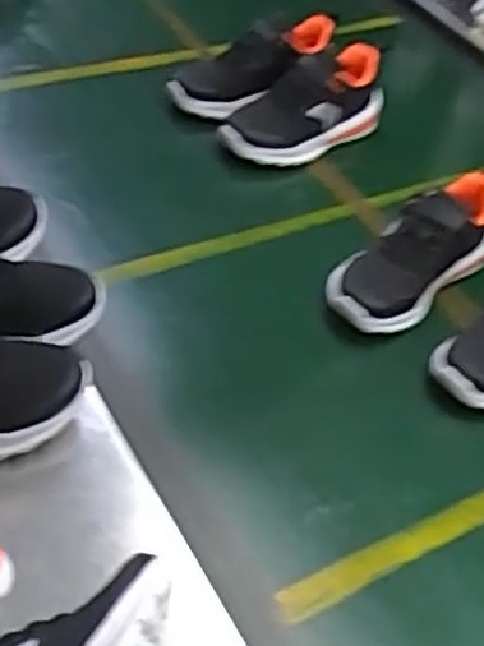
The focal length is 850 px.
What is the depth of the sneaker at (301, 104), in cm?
99.8
